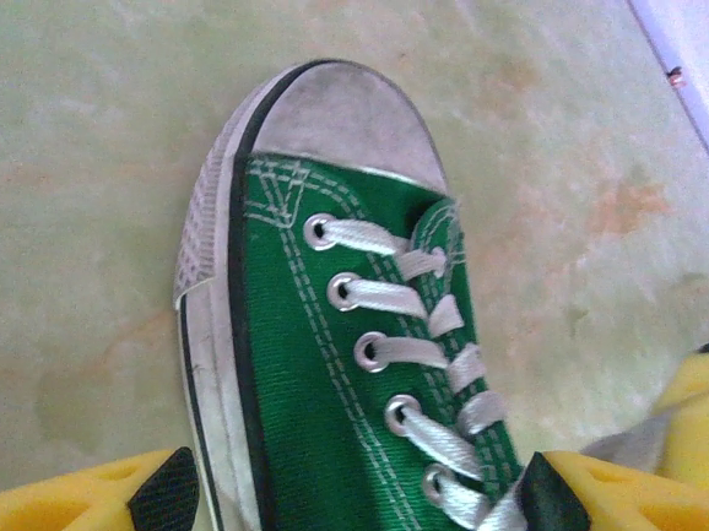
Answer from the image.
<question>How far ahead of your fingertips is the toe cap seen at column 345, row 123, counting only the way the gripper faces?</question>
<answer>about 3.0 inches</answer>
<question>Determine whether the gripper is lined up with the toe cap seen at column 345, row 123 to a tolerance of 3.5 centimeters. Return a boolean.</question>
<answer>false</answer>
